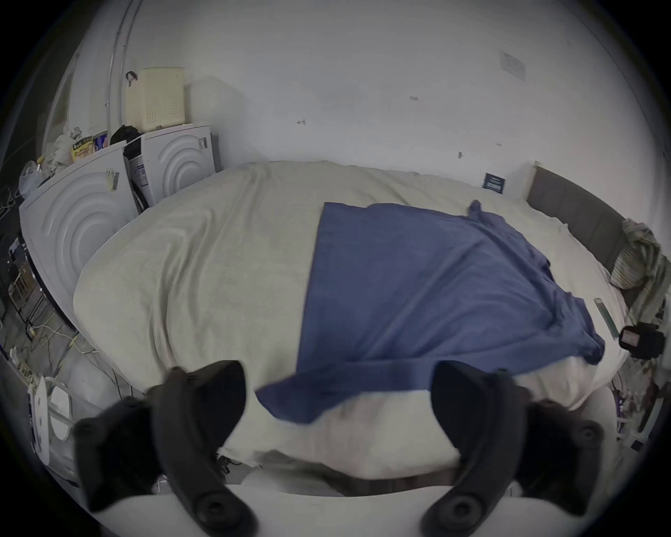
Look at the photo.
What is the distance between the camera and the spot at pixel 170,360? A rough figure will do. about 17 cm
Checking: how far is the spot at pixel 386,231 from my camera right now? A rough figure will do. about 39 cm
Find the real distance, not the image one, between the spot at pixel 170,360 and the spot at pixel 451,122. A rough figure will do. about 146 cm
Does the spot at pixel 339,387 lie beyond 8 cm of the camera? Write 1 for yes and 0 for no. 1
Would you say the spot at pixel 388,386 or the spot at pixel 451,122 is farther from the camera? the spot at pixel 451,122
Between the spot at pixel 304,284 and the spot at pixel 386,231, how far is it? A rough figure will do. about 21 cm
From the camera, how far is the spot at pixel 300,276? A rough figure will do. about 29 cm
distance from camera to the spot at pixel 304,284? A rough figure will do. about 28 cm
